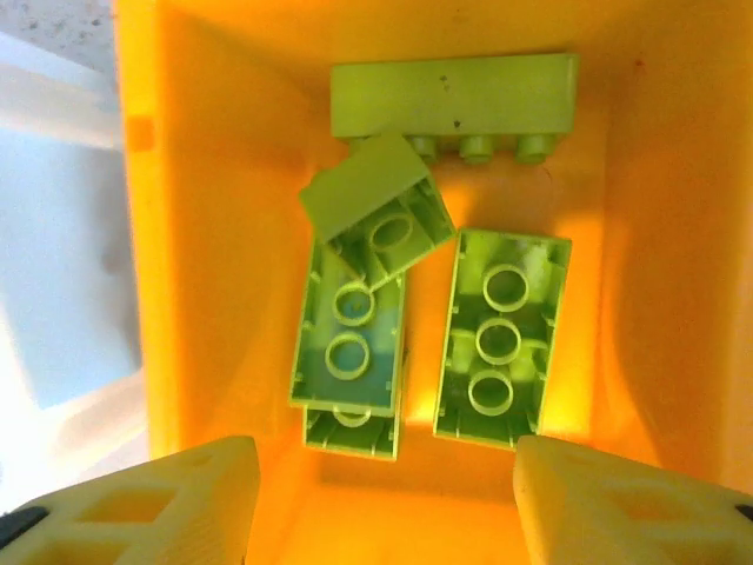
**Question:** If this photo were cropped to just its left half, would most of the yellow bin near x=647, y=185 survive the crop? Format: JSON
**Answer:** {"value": "no"}

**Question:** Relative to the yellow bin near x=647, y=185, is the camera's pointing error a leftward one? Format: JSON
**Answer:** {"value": "yes"}

